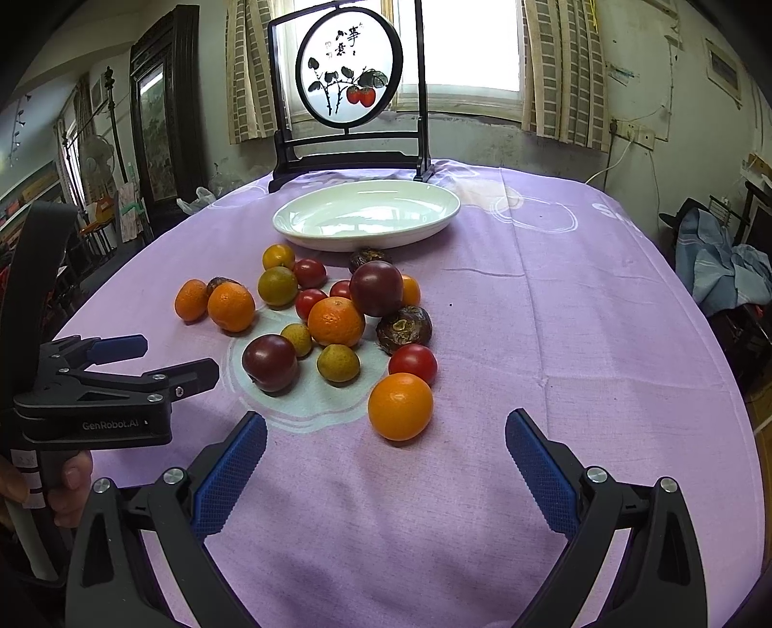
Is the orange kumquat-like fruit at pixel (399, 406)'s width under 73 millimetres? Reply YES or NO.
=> YES
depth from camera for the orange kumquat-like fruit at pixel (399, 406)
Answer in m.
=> 0.153
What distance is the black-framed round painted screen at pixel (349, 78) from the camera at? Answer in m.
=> 0.444
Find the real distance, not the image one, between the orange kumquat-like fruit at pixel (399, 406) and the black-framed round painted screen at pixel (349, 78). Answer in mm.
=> 630
